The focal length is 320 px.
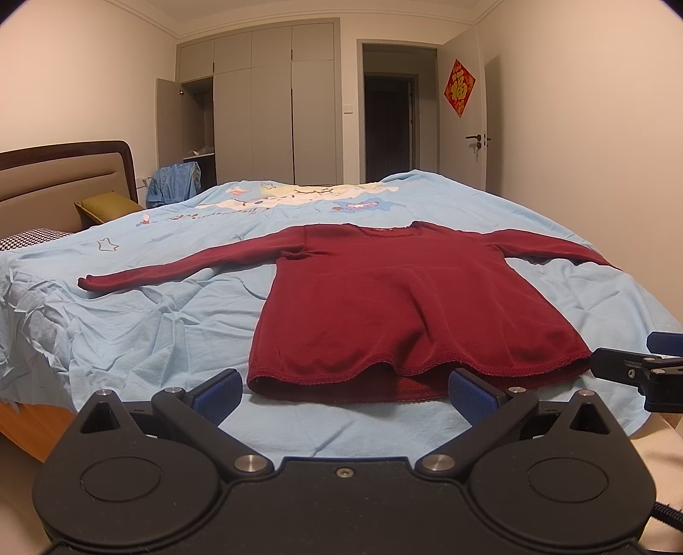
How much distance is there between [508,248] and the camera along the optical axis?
575 mm

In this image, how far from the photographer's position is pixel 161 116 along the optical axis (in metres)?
2.441

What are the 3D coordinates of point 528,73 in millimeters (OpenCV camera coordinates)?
(1429, -1728, 1740)

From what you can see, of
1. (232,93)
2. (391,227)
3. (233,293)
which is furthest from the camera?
(232,93)

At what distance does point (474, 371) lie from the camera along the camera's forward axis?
0.916 ft

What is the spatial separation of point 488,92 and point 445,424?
3.239 m

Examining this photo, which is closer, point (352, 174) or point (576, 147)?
point (576, 147)

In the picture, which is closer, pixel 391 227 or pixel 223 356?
pixel 223 356

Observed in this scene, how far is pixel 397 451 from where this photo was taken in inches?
9.26

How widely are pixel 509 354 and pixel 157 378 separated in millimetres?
353

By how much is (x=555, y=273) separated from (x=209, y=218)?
106.4cm

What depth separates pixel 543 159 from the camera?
1866mm

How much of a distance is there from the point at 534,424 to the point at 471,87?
2.856 m

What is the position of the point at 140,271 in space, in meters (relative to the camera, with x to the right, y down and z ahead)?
(-0.342, -0.036, 0.450)

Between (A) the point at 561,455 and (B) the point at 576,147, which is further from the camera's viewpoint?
(B) the point at 576,147

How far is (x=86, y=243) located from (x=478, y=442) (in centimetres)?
90.9

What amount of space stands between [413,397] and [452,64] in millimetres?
3121

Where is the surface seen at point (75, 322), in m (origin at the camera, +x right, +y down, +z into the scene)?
(-0.328, 0.036, 0.281)

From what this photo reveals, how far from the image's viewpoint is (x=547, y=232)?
28.85 inches

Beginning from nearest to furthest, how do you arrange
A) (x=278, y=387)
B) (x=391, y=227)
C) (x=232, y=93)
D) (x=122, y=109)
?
(x=278, y=387), (x=391, y=227), (x=122, y=109), (x=232, y=93)

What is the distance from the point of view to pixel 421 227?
2.410ft

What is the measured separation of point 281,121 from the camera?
9.133 ft

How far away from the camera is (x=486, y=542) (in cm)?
3.7
